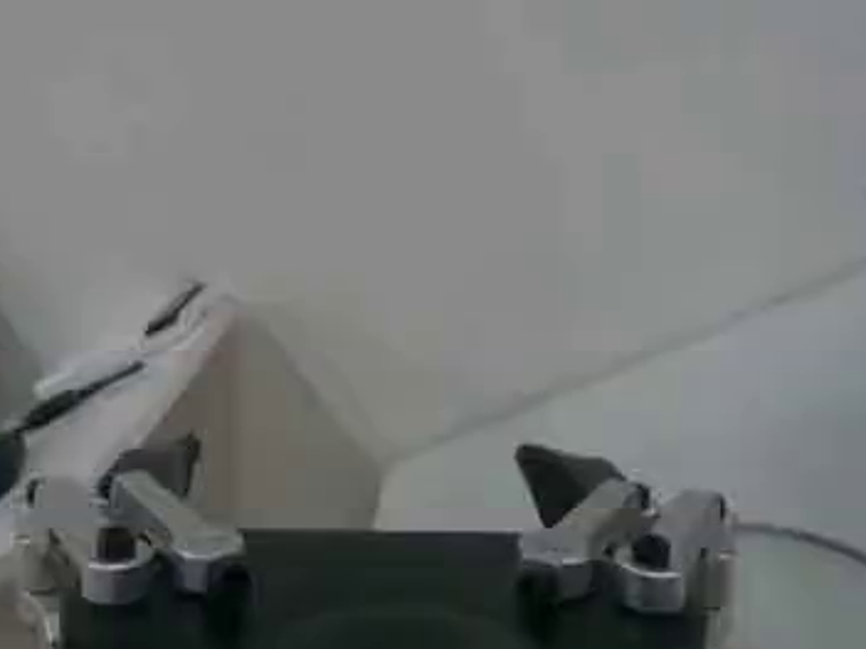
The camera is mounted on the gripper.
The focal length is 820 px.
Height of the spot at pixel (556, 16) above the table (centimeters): 28.4
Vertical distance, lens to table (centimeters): 34.5
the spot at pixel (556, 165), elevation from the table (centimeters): 18.1
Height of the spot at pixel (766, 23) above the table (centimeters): 20.5
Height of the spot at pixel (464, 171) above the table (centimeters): 21.2
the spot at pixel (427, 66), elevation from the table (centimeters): 30.2
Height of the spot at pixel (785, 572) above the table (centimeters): 0.0
